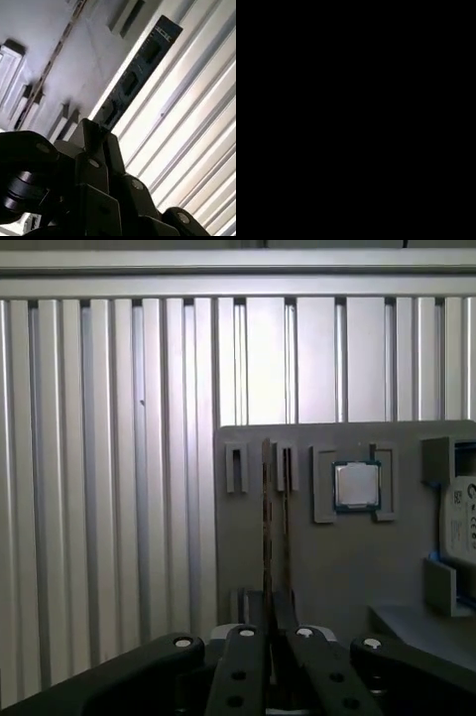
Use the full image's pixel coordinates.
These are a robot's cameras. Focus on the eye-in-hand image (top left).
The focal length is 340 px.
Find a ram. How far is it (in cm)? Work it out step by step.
Position in the image: (140, 73)
Endpoints: (103, 125), (172, 22)
Size in pixels = sqrt((172 - 103)^2 + (125 - 22)^2) = 124 px
Real size ≈ 5.2 cm
Depth = focal length * real size / size in pixels = 340 * 5.2 / 124 = 14.3 cm
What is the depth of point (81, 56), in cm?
27.2
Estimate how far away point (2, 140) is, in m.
0.103
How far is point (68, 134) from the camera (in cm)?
28.9
